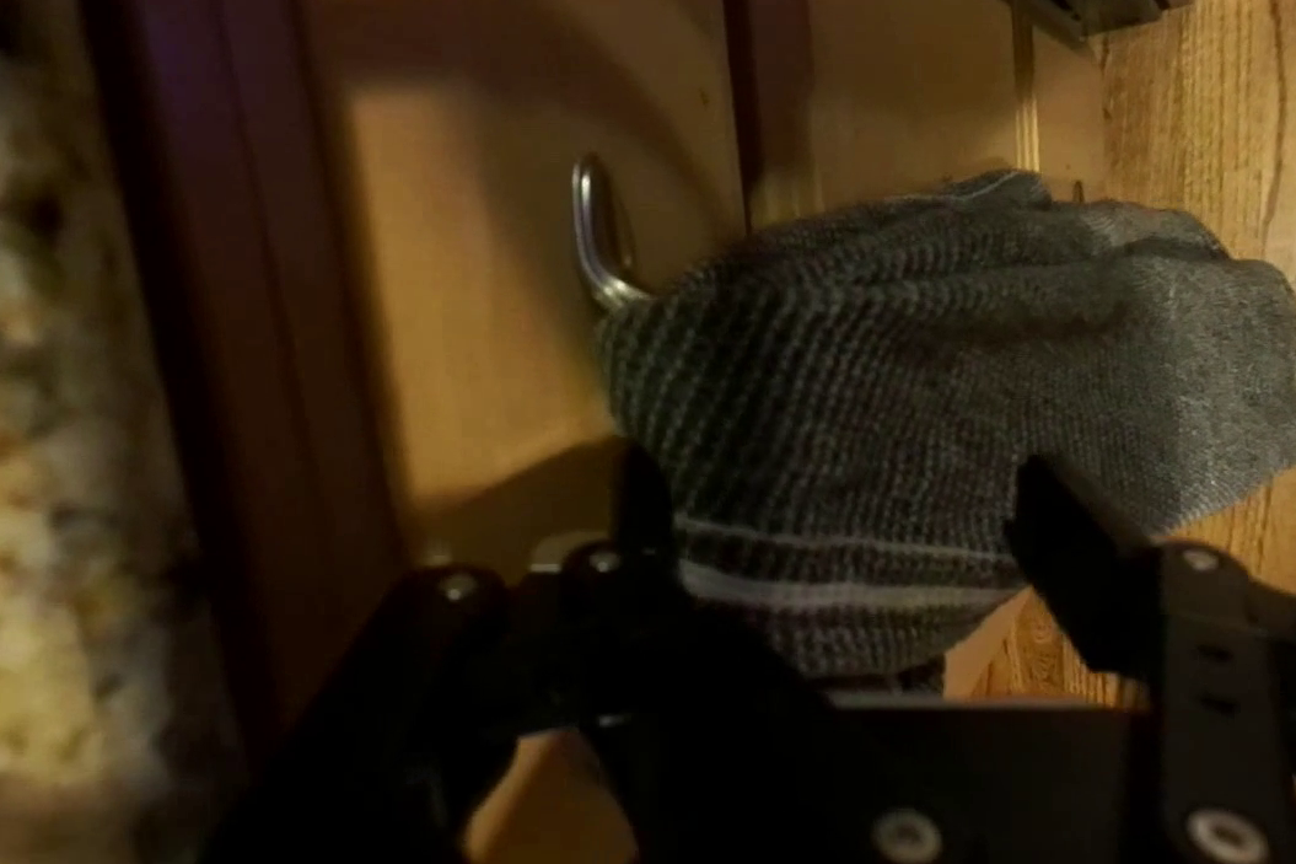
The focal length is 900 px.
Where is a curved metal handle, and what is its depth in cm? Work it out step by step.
Pixel: (605, 257)
Edges: (575, 165), (622, 306)
Size in the image = √((622 - 575)² + (306 - 165)²) = 149 px
Real size ≈ 2.6 cm
Distance = focal length · real size / size in the image = 900 · 2.6 / 149 = 15.7 cm
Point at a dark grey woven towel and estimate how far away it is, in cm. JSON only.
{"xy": [958, 327], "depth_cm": 18.7}
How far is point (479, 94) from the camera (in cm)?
13.8
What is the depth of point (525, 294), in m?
0.148
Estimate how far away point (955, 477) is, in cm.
18.7
